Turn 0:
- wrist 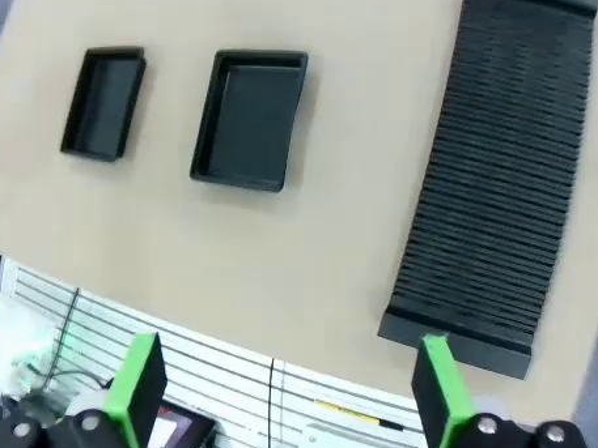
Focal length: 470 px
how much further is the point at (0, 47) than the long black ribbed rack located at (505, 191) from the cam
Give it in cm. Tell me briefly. My estimate is 35.0 centimeters.
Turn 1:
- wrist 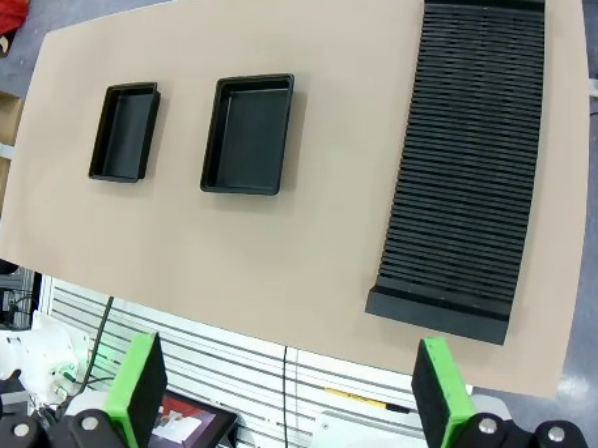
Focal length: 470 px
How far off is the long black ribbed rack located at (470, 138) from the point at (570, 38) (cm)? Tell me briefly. Around 22.1 centimeters.
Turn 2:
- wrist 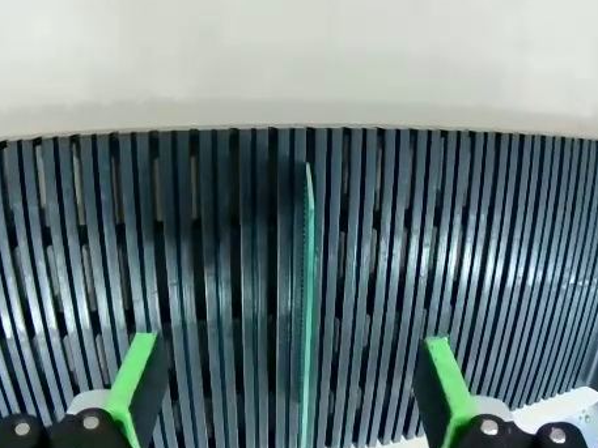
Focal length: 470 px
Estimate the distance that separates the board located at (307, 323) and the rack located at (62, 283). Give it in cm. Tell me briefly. Looks like 10.8 centimeters.
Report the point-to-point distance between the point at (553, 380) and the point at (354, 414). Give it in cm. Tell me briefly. My estimate is 14.8 centimeters.
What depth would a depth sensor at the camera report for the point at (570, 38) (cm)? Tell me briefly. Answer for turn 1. Maybe 54.2 centimeters.
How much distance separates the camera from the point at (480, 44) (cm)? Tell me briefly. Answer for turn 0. Maybe 52.1 centimeters.
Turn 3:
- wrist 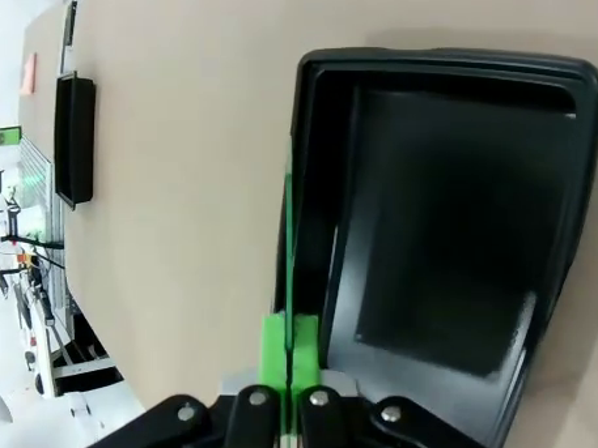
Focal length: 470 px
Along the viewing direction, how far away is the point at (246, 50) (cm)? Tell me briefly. Estimated at 29.9 centimeters.
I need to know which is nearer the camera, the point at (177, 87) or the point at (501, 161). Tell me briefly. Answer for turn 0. The closer one is the point at (501, 161).
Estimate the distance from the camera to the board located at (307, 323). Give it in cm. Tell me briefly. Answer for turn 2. Its depth is about 20.1 centimeters.
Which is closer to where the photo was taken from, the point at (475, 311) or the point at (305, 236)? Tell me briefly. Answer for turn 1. The point at (475, 311), it seems.
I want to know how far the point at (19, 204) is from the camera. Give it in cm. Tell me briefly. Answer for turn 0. The camera is 78.4 centimeters from the point at (19, 204).
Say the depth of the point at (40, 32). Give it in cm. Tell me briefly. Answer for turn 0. It's roughly 80.9 centimeters from the lens.
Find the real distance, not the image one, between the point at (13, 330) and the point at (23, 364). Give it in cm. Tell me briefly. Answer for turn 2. They're about 1.9 centimeters apart.
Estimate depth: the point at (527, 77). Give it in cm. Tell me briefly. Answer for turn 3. The camera is 13.7 centimeters from the point at (527, 77).
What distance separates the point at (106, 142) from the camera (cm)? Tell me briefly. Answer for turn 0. Close to 72.0 centimeters.
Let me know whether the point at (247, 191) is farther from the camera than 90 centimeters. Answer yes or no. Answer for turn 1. no
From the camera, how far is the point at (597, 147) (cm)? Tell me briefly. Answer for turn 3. I'd say 12.0 centimeters.
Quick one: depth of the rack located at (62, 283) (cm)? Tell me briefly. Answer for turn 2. 18.0 centimeters from the camera.
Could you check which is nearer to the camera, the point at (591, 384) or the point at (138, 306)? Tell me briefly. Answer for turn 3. The point at (591, 384) is the nearer one.
